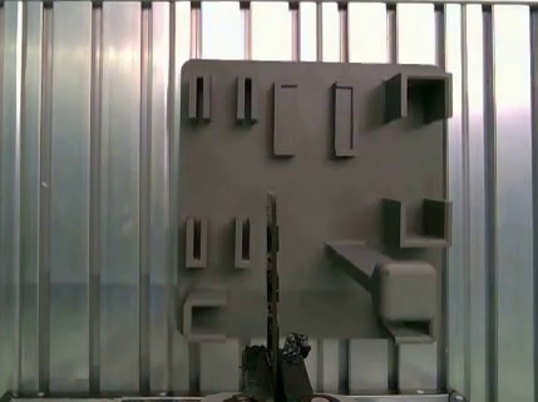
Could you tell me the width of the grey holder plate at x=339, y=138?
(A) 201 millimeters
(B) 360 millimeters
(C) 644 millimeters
(A) 201 millimeters
